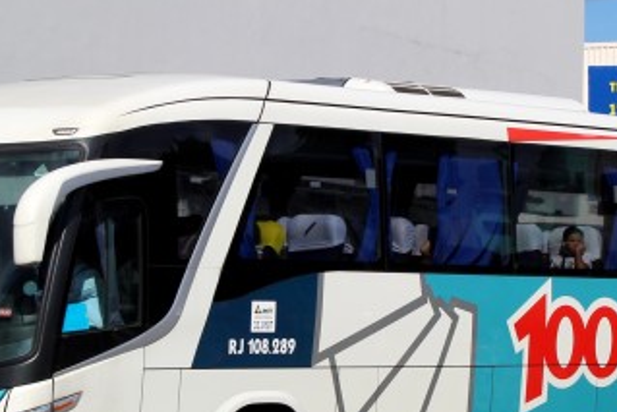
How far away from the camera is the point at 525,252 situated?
18019mm

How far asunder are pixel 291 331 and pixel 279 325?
0.14 m

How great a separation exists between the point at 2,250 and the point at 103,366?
103 cm

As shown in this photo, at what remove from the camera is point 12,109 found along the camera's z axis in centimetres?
1516

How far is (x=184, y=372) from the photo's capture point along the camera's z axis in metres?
15.1

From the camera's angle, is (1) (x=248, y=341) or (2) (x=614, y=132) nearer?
(1) (x=248, y=341)

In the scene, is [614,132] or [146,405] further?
[614,132]

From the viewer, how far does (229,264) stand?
1540cm

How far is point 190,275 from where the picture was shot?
49.6 feet

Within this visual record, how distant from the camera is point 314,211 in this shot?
52.8 feet

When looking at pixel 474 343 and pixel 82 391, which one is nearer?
pixel 82 391

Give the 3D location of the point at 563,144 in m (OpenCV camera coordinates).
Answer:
(2.18, -0.53, 18.57)

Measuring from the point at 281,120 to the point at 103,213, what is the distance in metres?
1.86

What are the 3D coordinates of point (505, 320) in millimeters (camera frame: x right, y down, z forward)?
(1618, 936, 17827)

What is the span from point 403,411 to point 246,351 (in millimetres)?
1890

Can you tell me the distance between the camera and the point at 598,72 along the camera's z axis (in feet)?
216

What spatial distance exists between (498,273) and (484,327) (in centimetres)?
48

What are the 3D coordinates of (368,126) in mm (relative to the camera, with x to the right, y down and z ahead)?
(459, -607, 16661)

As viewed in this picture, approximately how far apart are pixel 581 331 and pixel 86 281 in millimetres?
5589

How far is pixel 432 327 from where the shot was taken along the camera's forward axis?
17133 millimetres

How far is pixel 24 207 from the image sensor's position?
13.5 metres
